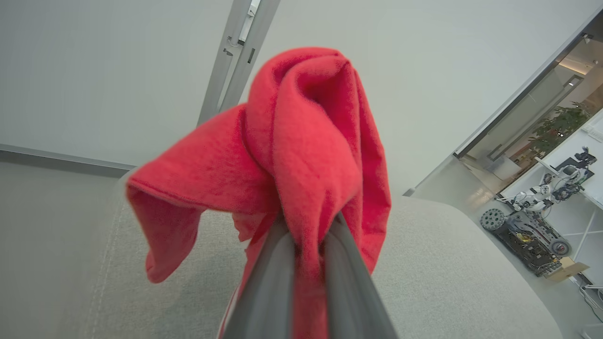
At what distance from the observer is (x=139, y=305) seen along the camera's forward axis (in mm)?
203

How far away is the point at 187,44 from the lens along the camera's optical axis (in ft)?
1.507

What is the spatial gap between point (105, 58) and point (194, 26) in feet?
0.599

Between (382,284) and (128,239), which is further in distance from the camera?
(382,284)

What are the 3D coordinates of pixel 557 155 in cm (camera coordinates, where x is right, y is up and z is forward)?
(290.7, 13.8, 248.5)

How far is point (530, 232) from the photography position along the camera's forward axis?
5.464ft

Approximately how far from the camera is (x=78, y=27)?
385 mm

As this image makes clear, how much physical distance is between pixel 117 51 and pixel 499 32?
0.945 metres

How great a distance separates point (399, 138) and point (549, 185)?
5.444 feet

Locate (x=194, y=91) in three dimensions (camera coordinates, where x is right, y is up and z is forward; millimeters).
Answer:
(-246, 176, 526)

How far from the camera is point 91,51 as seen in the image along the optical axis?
41.4 cm

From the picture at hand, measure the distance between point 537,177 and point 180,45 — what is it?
3723 millimetres

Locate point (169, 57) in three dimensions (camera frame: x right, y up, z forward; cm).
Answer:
(-27.1, 22.6, 46.4)

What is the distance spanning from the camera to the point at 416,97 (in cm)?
70.8

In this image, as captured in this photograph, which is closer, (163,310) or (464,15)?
(163,310)

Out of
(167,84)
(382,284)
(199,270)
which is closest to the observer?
(199,270)

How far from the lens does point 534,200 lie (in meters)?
1.628

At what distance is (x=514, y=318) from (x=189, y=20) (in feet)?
3.003

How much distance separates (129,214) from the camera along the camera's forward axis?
0.873 ft

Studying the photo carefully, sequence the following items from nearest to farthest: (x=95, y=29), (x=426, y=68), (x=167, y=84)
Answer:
(x=95, y=29), (x=167, y=84), (x=426, y=68)

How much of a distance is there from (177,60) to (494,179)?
4395 mm

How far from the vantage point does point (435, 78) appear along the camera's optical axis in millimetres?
675

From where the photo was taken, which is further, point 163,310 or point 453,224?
point 453,224
